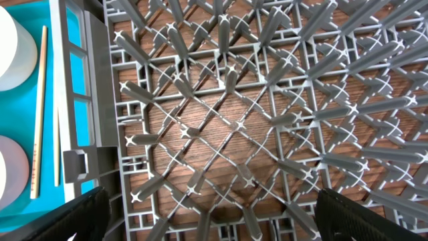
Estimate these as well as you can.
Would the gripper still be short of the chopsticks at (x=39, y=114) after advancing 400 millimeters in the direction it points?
nope
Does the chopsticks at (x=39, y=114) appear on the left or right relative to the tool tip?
My answer: left.
